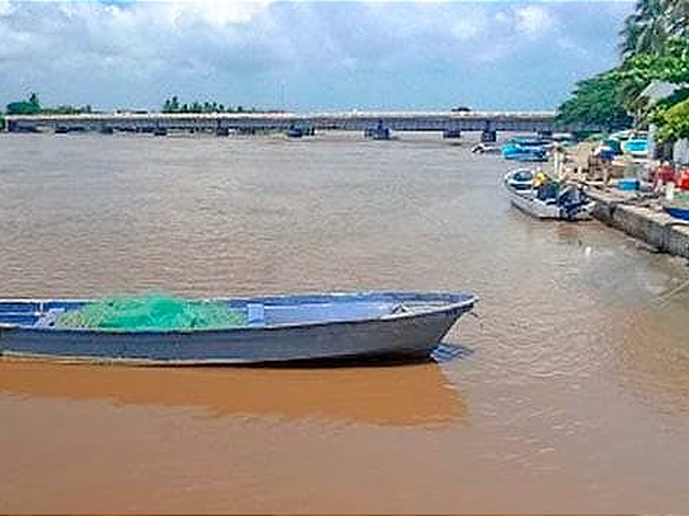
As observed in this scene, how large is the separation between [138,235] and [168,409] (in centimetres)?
1571

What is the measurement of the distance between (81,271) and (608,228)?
14.5 m

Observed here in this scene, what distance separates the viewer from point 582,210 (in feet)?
93.2

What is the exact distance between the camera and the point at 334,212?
107 feet

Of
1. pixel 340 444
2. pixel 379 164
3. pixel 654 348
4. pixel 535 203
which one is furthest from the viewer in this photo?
pixel 379 164

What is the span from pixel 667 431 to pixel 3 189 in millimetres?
35939

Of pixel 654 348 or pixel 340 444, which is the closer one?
pixel 340 444

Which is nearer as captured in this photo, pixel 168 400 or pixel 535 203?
pixel 168 400

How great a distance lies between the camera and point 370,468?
30.5 ft

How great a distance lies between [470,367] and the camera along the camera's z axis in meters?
12.8

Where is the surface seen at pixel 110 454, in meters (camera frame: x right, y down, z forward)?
(-2.28, 1.92, 9.54)

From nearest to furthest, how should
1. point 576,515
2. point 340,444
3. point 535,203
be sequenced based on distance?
point 576,515 → point 340,444 → point 535,203

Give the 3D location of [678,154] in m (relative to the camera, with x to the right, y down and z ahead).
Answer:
(10.57, -3.29, 31.82)

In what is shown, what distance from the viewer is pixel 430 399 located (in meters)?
11.5

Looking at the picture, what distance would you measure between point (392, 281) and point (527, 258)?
176 inches

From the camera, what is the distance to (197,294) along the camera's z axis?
17522mm

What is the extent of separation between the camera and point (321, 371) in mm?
12101

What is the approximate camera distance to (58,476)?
889 centimetres

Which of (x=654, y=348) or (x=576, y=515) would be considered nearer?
(x=576, y=515)

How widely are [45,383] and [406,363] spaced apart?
4440 mm

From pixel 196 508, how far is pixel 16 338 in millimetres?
4786

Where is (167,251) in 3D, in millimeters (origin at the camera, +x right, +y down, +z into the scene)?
(-4144, -152, 22926)

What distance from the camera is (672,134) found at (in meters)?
23.7
